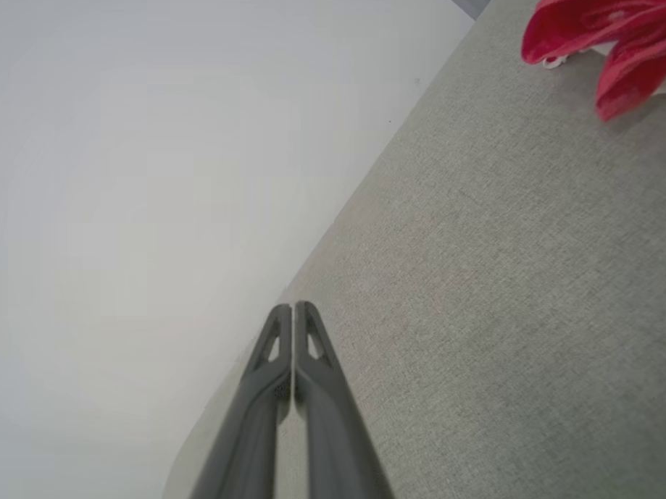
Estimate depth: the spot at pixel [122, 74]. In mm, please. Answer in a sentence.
The camera's distance to the spot at pixel [122, 74] comes out to 402 mm.

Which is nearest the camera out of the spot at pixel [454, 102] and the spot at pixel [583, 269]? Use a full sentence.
Of the spot at pixel [454, 102] and the spot at pixel [583, 269], the one in front from the camera's view is the spot at pixel [583, 269].

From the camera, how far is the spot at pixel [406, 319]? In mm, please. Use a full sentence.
Along the camera's viewing axis, the spot at pixel [406, 319] is 242 mm out.

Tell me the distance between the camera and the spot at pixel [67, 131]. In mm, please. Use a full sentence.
Relative to the camera, the spot at pixel [67, 131] sits at a depth of 409 mm.

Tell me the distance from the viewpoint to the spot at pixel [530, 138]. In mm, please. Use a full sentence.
The estimated depth of the spot at pixel [530, 138] from the camera is 223 mm.

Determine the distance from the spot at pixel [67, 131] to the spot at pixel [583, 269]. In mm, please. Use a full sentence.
From the spot at pixel [67, 131] to the spot at pixel [583, 269] it is 527 mm.

